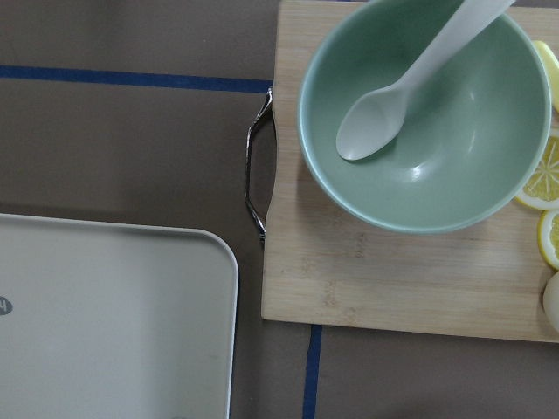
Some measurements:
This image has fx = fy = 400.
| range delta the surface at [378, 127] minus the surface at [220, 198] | -61 millimeters |
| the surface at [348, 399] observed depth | 323 millimeters |
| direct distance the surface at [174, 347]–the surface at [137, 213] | 114 millimeters |
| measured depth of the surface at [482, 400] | 315 millimeters |
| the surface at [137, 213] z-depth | 330 millimeters |
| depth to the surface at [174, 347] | 331 millimeters |
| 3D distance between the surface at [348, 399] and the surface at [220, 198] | 190 millimeters |
